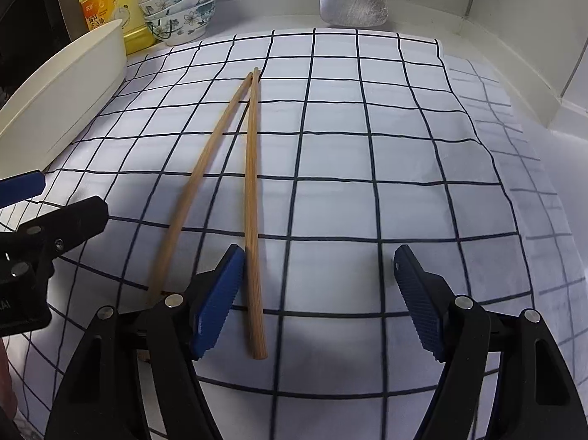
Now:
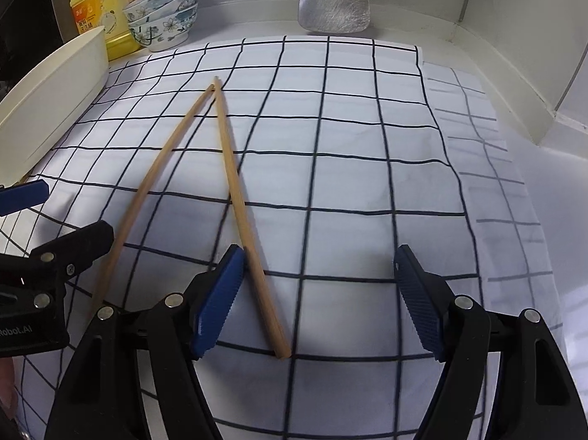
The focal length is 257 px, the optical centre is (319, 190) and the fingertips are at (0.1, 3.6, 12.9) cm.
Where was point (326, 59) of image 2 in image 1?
[357, 51]
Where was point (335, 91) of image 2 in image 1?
[371, 80]
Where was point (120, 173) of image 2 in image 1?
[164, 158]
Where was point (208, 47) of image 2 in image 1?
[237, 39]
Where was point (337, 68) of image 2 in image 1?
[369, 59]
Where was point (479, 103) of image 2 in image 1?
[495, 91]
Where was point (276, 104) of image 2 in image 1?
[318, 90]
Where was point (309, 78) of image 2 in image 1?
[345, 68]
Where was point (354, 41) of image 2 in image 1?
[380, 34]
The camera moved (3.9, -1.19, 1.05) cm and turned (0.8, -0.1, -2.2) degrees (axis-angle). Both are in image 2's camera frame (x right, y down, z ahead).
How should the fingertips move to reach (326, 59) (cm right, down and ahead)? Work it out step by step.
Same point in image 1: (357, 51)
Lens distortion: too large to triangulate
Depth ≈ 23.2 cm
Right of the camera ≈ 0.7 cm
Down from the camera ≈ -13.0 cm
Offset = (right, down, depth) - fingertips = (0.7, -13.0, 23.2) - (0.1, 3.6, 12.9) = (0.6, -16.6, 10.3) cm
Between the fingers? no
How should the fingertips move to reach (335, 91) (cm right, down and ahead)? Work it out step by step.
Same point in image 1: (371, 80)
Lens distortion: too large to triangulate
Depth ≈ 21.3 cm
Right of the camera ≈ 1.4 cm
Down from the camera ≈ -8.7 cm
Offset = (right, down, depth) - fingertips = (1.4, -8.7, 21.3) - (0.1, 3.6, 12.9) = (1.3, -12.3, 8.4) cm
Between the fingers? no
